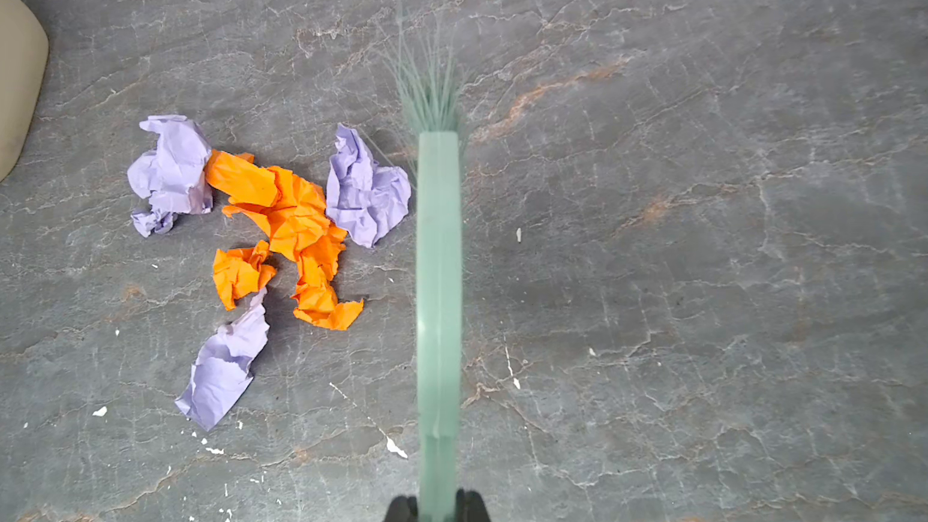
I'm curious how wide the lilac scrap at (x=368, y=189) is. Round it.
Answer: 6 cm
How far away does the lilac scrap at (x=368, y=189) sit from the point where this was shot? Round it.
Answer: 27 cm
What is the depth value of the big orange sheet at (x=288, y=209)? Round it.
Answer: 29 cm
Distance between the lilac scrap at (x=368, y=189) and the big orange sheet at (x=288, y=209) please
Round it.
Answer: 6 cm
